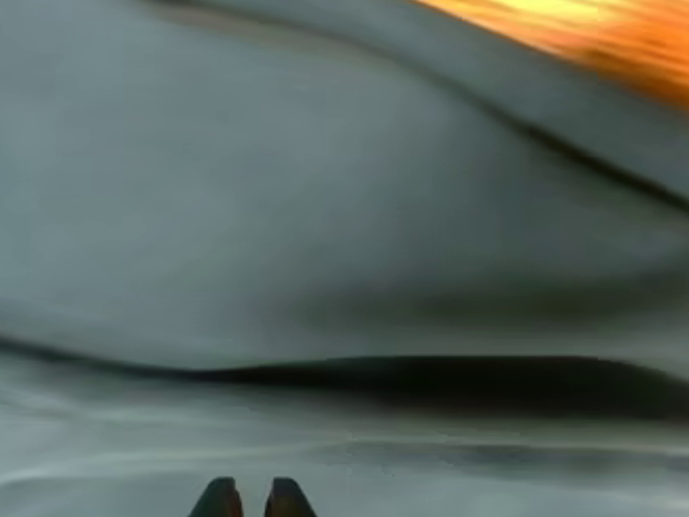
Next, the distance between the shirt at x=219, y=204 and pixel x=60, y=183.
Somewhere around 4.0 cm.
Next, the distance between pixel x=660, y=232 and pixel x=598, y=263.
Somewhere around 2.0 cm.
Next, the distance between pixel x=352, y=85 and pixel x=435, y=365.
Somewhere around 8.8 cm.
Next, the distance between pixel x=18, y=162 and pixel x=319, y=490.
Somewhere around 14.3 cm.
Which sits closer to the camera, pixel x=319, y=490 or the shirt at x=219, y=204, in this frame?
The shirt at x=219, y=204, by the look of it.
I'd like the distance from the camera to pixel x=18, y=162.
The depth is 15.6 cm.
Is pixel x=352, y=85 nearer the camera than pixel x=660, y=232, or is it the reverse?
That would be pixel x=352, y=85.
